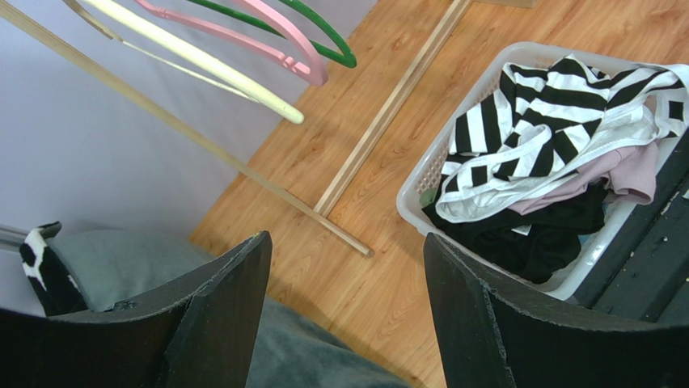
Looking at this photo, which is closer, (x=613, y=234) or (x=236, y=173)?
(x=613, y=234)

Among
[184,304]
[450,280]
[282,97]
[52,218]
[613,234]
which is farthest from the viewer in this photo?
[282,97]

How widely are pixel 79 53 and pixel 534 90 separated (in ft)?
1.640

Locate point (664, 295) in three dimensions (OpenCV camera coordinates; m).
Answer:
(0.402, 0.126, 0.443)

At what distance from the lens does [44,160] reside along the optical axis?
60.1 cm

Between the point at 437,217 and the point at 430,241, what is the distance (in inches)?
15.98

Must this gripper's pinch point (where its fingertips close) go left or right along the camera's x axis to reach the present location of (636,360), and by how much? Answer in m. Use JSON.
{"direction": "right", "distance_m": 0.037}

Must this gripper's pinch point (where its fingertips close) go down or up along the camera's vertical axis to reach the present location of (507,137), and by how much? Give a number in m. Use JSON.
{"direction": "up", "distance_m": 0.095}

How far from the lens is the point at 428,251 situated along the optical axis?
0.139 meters

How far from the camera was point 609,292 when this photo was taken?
46.9 cm

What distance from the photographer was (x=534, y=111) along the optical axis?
44.5cm

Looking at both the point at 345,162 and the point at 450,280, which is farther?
the point at 345,162

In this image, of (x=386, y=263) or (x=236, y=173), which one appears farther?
(x=236, y=173)

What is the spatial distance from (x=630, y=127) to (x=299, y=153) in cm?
60.7

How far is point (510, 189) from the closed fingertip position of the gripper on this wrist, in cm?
35.2

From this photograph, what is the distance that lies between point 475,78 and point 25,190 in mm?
849

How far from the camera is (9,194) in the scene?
23.30 inches

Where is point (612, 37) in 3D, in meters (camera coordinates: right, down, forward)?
(0.457, -0.278, 0.601)

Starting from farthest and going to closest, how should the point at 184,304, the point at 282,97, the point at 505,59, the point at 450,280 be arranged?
the point at 282,97
the point at 505,59
the point at 450,280
the point at 184,304

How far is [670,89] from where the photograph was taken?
1.290 feet

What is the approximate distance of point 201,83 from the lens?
710mm

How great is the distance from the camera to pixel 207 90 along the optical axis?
727 millimetres

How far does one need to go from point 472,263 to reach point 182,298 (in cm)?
8.0

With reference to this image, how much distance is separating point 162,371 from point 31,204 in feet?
2.544

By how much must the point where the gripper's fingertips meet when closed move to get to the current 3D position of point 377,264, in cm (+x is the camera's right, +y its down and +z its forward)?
(5.0, 10.3, 48.0)

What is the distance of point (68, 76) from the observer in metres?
0.567

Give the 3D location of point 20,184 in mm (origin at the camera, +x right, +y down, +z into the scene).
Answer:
(-569, -22, 596)
